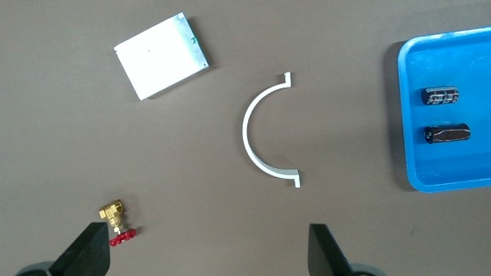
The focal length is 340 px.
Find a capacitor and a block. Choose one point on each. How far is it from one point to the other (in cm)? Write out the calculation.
Capacitor: at (446, 132), depth ≈ 56.1 cm
Block: at (441, 96), depth ≈ 55.6 cm
Offset in the image plane ≈ 6.1 cm
Depth offset = 56.1 − 55.6 = 0.5 cm
Total distance = √(offset in the image plane² + depth offset²) = √(6.1² + 0.5²) = 6.1 cm
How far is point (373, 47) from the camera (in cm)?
58.0
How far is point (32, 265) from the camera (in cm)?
65.1
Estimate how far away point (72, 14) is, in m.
0.596
